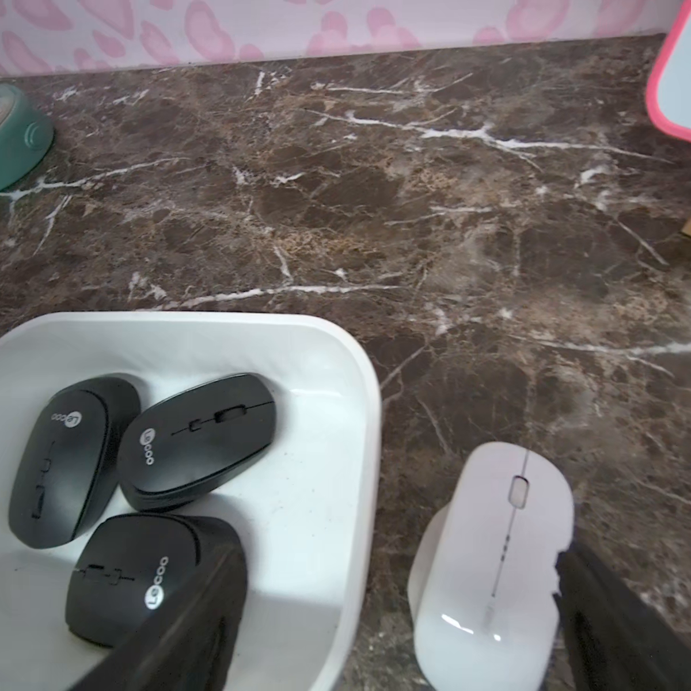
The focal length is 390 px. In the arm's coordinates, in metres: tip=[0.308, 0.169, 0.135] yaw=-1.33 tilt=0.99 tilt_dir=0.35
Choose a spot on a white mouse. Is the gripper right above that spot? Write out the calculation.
White mouse: pixel (485, 581)
Going straight down, the gripper lands at: (430, 576)
Offset right in the picture: about 0.024 m
Offset up in the picture: about -0.002 m
Picture right, in the arm's axes = (cos(yaw), sin(yaw)) = (cos(-1.33), sin(-1.33)) = (0.238, -0.971)
Picture up, in the arm's axes = (-sin(yaw), cos(yaw)) = (0.971, 0.238)
Move = offset right * picture right + offset up * picture up = 0.024 * (0.238, -0.971) + (-0.002) * (0.971, 0.238) = (0.004, -0.024) m
New position = tip + move = (0.308, 0.169) + (0.004, -0.024) = (0.312, 0.145) m
Distance to move = sqrt(0.004^2 + (-0.024)^2) = 0.024 m
Lined up (within 0.02 m)? 0.024 >= 0.02, so no
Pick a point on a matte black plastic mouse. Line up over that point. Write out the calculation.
Matte black plastic mouse: pixel (143, 555)
Going straight down, the gripper lands at: (430, 576)
Offset right in the picture: about -0.144 m
Offset up in the picture: about 0.009 m
Picture right, in the arm's axes = (cos(yaw), sin(yaw)) = (cos(-1.33), sin(-1.33)) = (0.238, -0.971)
Picture up, in the arm's axes = (-sin(yaw), cos(yaw)) = (0.971, 0.238)
Move = offset right * picture right + offset up * picture up = -0.144 * (0.238, -0.971) + 0.009 * (0.971, 0.238) = (-0.026, 0.142) m
New position = tip + move = (0.308, 0.169) + (-0.026, 0.142) = (0.282, 0.311) m
Distance to move = sqrt((-0.026)^2 + 0.142^2) = 0.144 m
Already lined up (within 0.02 m)? 0.144 >= 0.02, so no
